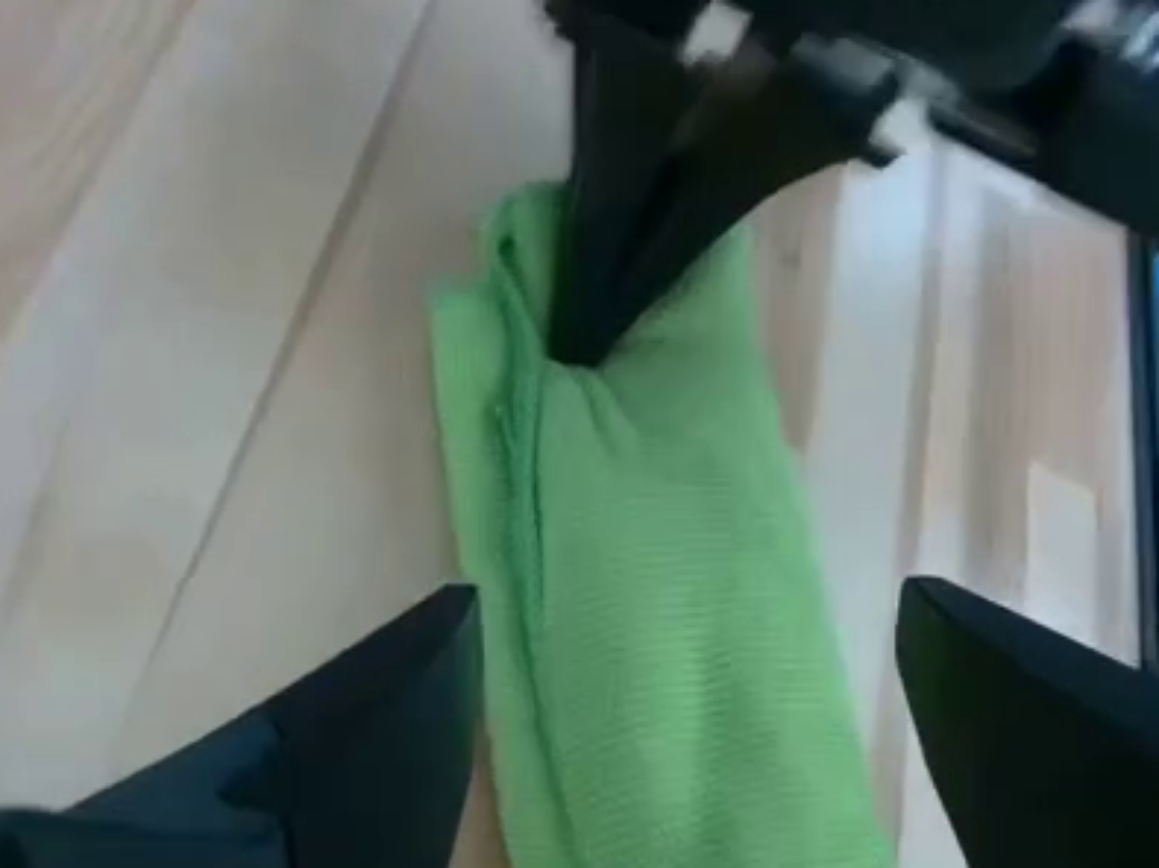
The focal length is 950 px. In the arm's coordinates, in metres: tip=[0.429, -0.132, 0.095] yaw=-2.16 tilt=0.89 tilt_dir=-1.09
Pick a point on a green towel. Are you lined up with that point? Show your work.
Green towel: at (696, 846)
Where the gripper would land if lowered straight down: (408, 720)
Error right in the picture ≈ 0.048 m
Error up in the picture ≈ -0.023 m
Picture right, in the arm's axes = (cos(yaw), sin(yaw)) = (cos(-2.16), sin(-2.16)) = (-0.556, -0.831)
Picture up, in the arm's axes = (-sin(yaw), cos(yaw)) = (0.831, -0.556)
Move = error right · picture right + error up · picture up = 0.048 · (-0.556, -0.831) + (-0.023) · (0.831, -0.556) = (-0.046, -0.027) m
Target = tip + move = (0.429, -0.132) + (-0.046, -0.027) = (0.383, -0.159) m
Length of the move = √((-0.046)² + (-0.027)²) = 0.053 m
Lined up (within 0.02 m)? 0.053 ≥ 0.02, so no
